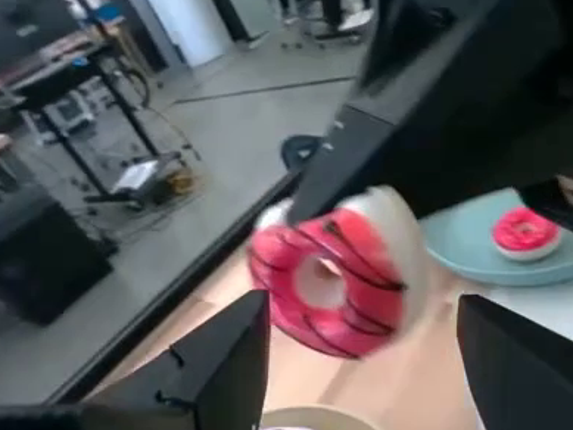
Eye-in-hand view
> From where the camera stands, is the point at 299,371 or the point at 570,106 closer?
In the comparison between the point at 299,371 and the point at 570,106, the closer to the camera is the point at 570,106.
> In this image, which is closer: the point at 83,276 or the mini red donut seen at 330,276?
Checking the point at 83,276 against the mini red donut seen at 330,276, the one with less depth is the mini red donut seen at 330,276.
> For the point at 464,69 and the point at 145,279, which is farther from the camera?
Of the point at 464,69 and the point at 145,279, the one sitting further away is the point at 145,279.
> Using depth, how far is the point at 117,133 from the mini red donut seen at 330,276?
The point at 117,133 and the mini red donut seen at 330,276 are 414.2 centimeters apart.
